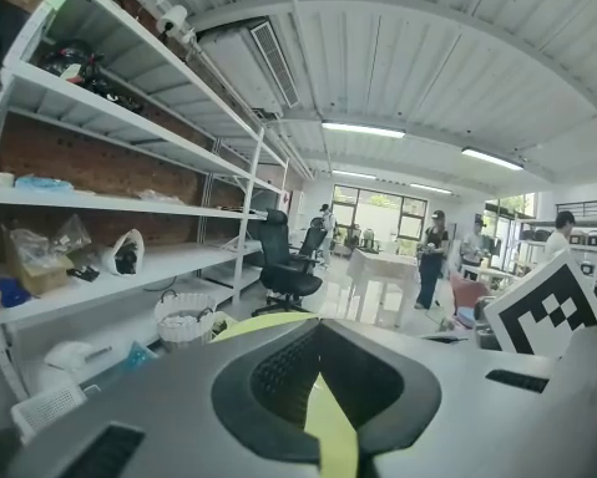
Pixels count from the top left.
The 3D distance between the point at (390, 232) and the point at (347, 249) comes to 135 cm.
The point at (226, 245) appears at a camera distance of 213 cm.
From the viewpoint of this photo, the point at (405, 213) is 485 cm away.
The depth of the point at (448, 130) is 219 cm.
From where the picture was taken, the point at (329, 169) is about 488 cm away.
